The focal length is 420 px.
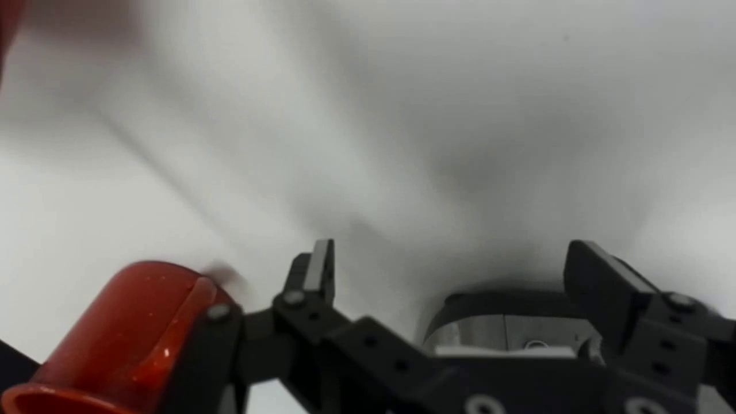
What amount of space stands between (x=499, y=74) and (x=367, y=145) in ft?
0.179

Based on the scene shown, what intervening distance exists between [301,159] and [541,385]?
0.123 metres

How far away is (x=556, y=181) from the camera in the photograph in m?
0.162

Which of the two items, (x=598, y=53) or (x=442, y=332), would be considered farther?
(x=442, y=332)

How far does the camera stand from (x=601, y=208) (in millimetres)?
166

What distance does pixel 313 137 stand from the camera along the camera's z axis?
16.8cm

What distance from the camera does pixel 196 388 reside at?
0.277ft

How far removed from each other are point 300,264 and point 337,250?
65 millimetres

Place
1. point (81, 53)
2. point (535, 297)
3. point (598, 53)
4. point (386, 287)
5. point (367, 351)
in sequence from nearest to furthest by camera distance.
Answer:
point (367, 351) → point (598, 53) → point (81, 53) → point (535, 297) → point (386, 287)

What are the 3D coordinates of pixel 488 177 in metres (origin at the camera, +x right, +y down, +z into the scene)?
(0.047, -0.012, 0.166)

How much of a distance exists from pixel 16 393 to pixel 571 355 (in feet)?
0.731

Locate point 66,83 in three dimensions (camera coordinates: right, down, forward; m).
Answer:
(-0.122, -0.051, 0.170)

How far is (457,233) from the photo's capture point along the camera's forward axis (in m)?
0.188

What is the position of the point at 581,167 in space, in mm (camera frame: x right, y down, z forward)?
(78, -15, 156)

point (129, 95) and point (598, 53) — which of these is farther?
point (129, 95)

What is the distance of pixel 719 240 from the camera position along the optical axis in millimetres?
166

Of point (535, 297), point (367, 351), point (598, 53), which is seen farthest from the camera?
point (535, 297)

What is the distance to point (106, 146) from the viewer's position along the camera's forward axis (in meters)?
0.189

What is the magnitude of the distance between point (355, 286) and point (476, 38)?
0.452 feet

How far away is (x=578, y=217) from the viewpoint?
0.171 m

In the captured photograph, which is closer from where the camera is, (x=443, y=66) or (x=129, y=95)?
(x=443, y=66)

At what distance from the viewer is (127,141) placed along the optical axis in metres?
0.185

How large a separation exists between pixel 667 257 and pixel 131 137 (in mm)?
233
